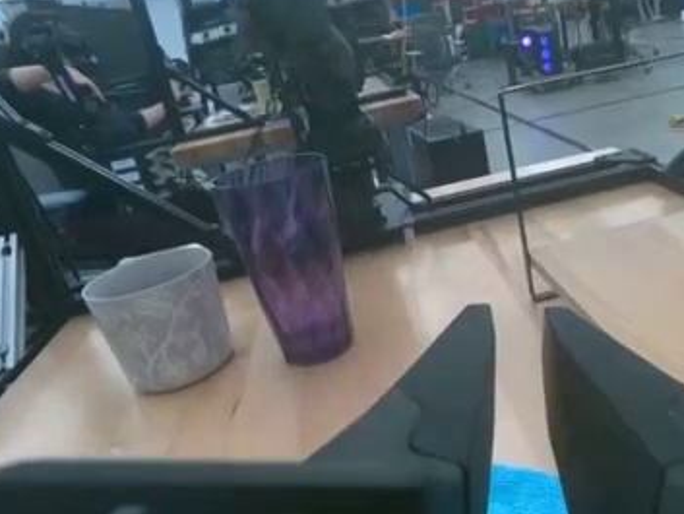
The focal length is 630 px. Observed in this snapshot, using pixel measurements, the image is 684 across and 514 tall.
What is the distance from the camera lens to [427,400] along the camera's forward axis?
71 millimetres

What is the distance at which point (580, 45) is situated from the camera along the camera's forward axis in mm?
4090

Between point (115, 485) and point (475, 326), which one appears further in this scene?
point (475, 326)

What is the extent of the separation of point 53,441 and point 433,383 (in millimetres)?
512

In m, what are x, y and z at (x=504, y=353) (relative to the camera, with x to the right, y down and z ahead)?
(0.124, 0.073, 0.463)

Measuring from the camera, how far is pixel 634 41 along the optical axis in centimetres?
408.3

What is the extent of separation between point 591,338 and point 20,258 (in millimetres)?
762

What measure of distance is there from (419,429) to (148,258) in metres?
0.56

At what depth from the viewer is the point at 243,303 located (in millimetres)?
682

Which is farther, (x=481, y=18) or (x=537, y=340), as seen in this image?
(x=481, y=18)

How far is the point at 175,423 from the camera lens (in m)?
0.49

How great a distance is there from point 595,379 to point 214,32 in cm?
61.3

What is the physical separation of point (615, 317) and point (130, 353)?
0.38 meters

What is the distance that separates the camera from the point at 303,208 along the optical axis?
48.0 centimetres

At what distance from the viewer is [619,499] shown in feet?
0.22

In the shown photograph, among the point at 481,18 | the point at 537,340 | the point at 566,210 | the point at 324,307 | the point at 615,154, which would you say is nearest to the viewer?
the point at 537,340

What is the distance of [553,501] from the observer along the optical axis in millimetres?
301

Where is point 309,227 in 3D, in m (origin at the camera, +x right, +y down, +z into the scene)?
(-0.023, -0.022, 0.489)

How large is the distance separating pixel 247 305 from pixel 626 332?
416mm

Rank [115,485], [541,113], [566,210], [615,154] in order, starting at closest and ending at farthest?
1. [115,485]
2. [566,210]
3. [615,154]
4. [541,113]

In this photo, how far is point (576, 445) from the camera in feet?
0.26

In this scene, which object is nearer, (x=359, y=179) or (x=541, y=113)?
(x=359, y=179)

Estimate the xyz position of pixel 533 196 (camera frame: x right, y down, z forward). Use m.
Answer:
(0.239, -0.075, 0.755)
